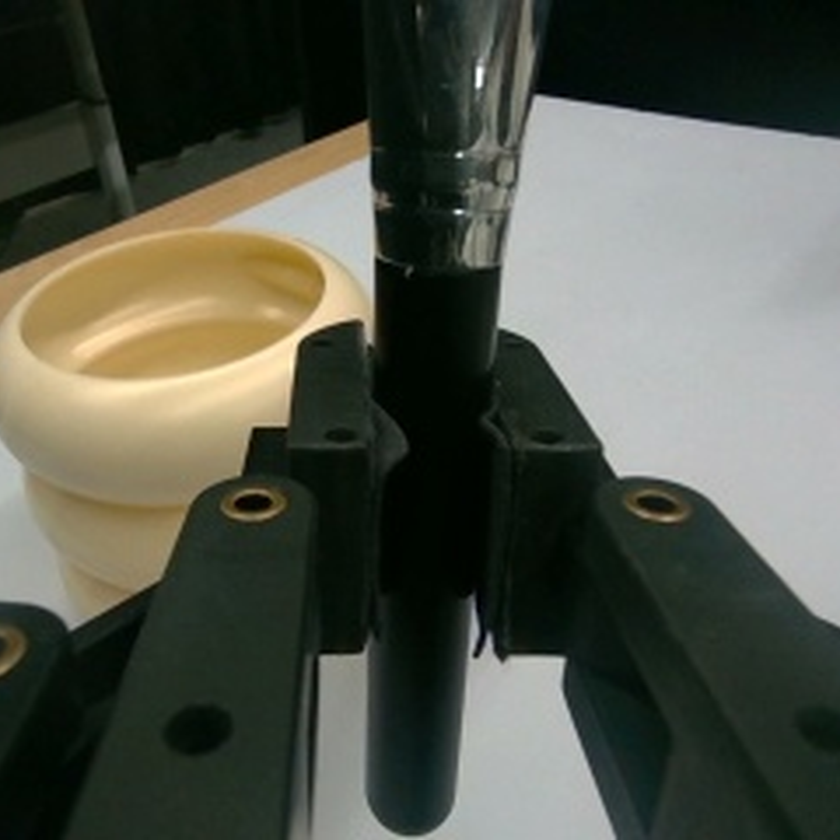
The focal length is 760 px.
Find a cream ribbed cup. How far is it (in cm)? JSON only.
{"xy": [145, 341], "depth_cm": 23.9}
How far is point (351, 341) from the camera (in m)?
0.111
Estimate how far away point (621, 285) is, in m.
0.392
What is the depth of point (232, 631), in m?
0.060
